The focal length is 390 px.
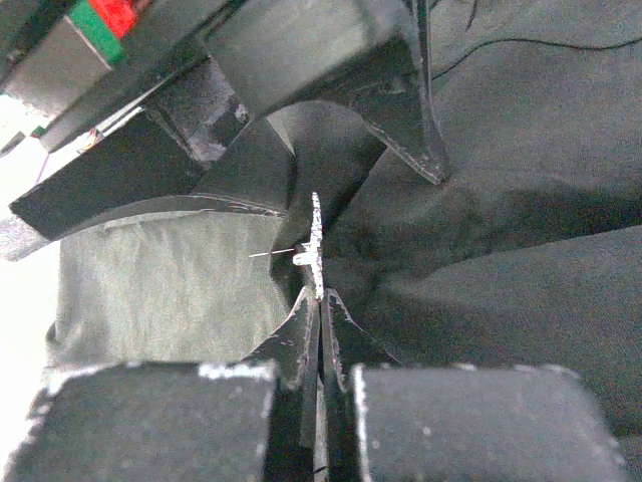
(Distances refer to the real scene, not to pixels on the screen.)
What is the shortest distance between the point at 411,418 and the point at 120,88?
0.190ft

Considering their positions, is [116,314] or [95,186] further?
[116,314]

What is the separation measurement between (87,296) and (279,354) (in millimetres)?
344

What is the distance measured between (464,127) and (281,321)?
143 millimetres

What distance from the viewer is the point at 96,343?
0.341 m

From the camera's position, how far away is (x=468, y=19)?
0.610 feet

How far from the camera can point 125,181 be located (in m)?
0.103

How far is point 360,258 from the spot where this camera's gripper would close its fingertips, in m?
0.031

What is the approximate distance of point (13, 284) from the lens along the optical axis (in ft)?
1.627

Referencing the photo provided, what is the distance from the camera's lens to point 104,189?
0.322 feet

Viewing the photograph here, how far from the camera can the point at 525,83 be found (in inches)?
6.04

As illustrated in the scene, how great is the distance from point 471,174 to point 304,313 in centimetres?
8.2

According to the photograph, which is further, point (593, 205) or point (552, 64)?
point (552, 64)

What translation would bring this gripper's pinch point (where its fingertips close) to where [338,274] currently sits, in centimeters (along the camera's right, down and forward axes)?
(0.8, -0.7, 2.3)

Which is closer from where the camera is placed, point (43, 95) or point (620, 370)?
point (43, 95)

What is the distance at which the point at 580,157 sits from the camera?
0.130 m

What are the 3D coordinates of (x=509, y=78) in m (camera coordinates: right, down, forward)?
(0.076, -0.068, 0.160)

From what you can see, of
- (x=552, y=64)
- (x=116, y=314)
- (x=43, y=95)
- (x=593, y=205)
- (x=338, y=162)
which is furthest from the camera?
(x=116, y=314)

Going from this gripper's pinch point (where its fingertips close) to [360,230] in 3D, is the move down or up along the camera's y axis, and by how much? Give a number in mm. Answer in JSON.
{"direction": "up", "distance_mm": 26}

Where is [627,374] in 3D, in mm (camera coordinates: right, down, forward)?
(82, 35, 105)

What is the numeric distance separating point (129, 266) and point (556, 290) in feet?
1.052

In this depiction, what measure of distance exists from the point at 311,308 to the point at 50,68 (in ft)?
0.285

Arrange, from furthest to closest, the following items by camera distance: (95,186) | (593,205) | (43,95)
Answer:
1. (593,205)
2. (95,186)
3. (43,95)

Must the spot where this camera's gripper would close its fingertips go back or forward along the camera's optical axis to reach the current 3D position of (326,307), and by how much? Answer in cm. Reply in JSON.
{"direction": "back", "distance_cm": 2.8}

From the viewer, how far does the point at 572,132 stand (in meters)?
0.133

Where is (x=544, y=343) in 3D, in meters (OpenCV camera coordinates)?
(0.065, 0.029, 0.116)

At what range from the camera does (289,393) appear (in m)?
0.042
